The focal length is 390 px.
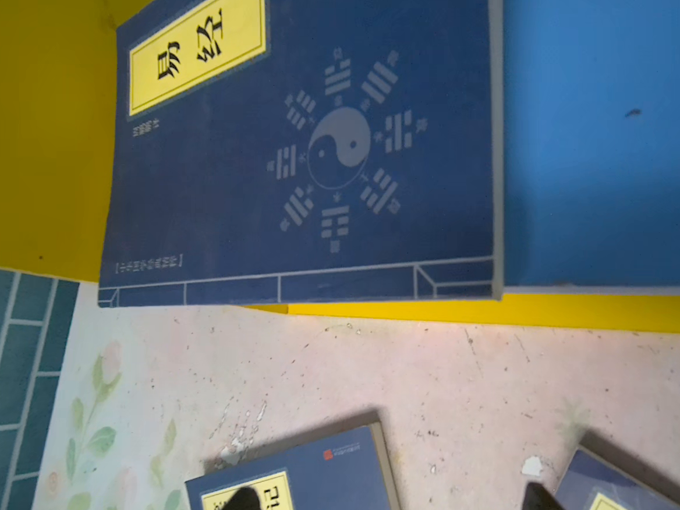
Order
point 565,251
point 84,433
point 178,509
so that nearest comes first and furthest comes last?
point 565,251 < point 178,509 < point 84,433

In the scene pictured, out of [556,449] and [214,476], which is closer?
[556,449]

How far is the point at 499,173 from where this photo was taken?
98mm

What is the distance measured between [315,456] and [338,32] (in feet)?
0.800

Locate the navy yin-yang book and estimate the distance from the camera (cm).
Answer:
[304,126], 13.8 cm

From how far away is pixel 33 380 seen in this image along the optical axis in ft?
1.855

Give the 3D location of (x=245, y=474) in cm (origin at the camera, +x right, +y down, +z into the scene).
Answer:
(-7.1, 16.0, 30.5)

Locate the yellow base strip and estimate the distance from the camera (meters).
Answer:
[662, 317], 0.180 meters

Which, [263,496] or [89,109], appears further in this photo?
[263,496]

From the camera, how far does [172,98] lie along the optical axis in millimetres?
186

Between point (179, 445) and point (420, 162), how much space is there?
37.1 cm

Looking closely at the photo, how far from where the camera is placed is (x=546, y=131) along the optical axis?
0.337ft

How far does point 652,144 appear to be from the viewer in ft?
0.287

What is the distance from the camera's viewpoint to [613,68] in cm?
9.6

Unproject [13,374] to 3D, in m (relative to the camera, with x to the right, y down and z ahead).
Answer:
(-0.414, 0.145, 0.548)

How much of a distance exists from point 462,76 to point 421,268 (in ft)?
0.160

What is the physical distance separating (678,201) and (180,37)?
0.632 feet

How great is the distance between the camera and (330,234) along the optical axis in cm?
12.6

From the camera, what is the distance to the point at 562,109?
101mm
